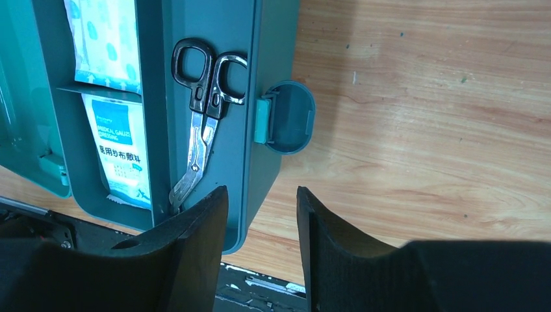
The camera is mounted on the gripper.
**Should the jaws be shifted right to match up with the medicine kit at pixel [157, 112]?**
no

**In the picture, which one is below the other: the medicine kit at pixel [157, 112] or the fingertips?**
the fingertips

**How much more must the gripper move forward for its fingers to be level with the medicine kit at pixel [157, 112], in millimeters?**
72 millimeters

